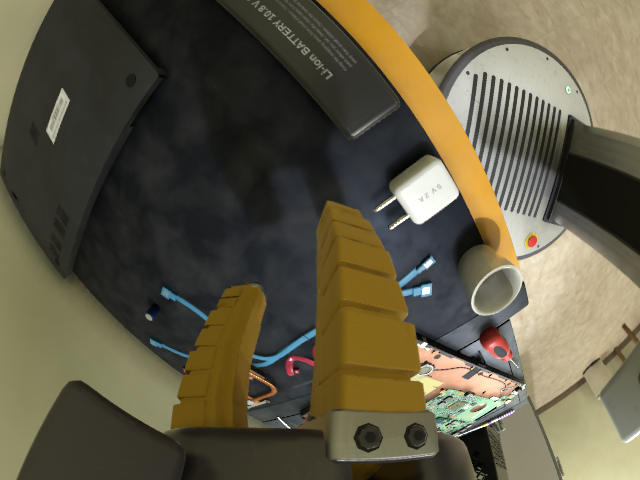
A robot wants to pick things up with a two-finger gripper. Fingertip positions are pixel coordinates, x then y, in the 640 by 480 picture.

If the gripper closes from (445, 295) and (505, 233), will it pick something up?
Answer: Yes

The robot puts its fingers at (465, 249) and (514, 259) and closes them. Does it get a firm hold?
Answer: Yes

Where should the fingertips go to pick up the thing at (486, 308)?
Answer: [[453, 298], [511, 245]]

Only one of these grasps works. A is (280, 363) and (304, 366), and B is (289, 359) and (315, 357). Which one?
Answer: A

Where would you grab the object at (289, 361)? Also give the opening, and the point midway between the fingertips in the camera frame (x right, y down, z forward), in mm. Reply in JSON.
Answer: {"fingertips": [[279, 366], [304, 364]], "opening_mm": 33, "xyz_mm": [-35, 158, 296]}

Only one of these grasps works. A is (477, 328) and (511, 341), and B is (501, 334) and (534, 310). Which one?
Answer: A

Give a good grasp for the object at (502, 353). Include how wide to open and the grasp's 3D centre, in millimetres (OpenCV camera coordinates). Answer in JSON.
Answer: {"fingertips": [[479, 349], [507, 327]], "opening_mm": 47, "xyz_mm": [221, 126, 261]}

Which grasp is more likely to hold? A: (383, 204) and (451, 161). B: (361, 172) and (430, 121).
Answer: A

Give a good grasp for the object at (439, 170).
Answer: [[387, 210], [452, 162]]

